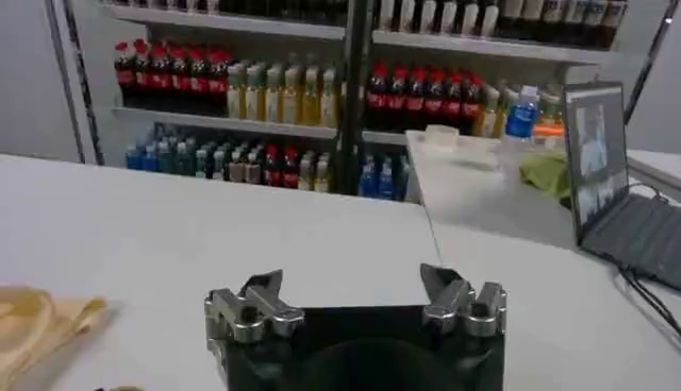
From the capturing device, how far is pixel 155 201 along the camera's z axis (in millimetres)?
567

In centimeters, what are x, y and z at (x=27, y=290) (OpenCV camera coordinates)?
(-30.9, 8.6, 33.9)

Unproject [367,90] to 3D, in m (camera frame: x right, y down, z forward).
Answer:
(0.084, -0.408, 1.290)

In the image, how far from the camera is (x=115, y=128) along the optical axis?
1762 millimetres

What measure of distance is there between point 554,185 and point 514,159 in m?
0.122

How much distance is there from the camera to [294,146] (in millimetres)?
1530

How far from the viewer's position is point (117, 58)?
134.0 centimetres

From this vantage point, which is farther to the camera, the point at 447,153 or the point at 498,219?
the point at 447,153

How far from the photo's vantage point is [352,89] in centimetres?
121.8

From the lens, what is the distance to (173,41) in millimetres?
1562

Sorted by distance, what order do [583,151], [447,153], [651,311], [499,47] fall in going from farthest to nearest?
[499,47] > [447,153] > [583,151] > [651,311]

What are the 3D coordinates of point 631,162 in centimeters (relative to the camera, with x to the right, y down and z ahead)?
(92.5, -13.0, 112.3)

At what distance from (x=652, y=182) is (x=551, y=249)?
725 mm

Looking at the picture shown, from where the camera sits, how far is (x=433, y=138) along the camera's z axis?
3.478ft

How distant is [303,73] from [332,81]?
0.132 m

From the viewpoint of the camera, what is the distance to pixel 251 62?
146.3 centimetres

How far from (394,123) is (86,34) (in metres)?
1.745

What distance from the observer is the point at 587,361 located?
349 millimetres

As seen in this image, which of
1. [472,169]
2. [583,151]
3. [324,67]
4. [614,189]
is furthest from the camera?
[324,67]

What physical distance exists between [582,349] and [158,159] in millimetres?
1530

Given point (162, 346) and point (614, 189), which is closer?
point (162, 346)

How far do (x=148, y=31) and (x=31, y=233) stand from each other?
1452 millimetres

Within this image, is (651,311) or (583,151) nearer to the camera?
(651,311)
